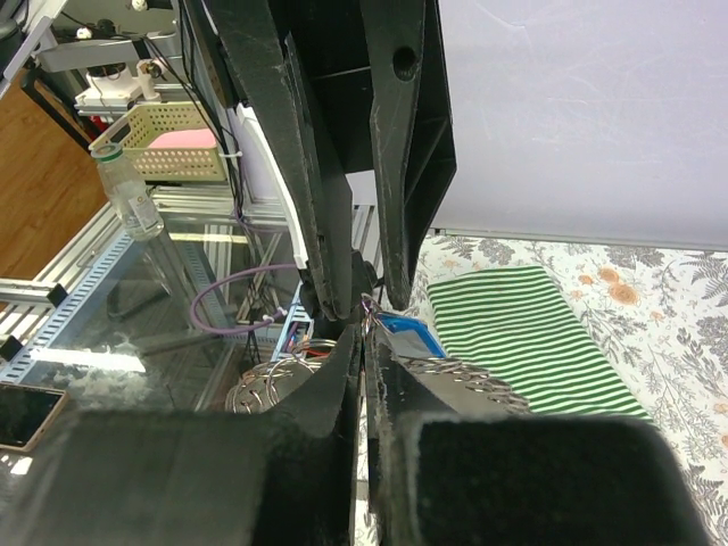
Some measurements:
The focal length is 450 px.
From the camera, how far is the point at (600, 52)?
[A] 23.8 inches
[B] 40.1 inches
[A] 23.8 inches
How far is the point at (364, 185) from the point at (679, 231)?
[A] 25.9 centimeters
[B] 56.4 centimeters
[B] 56.4 centimeters
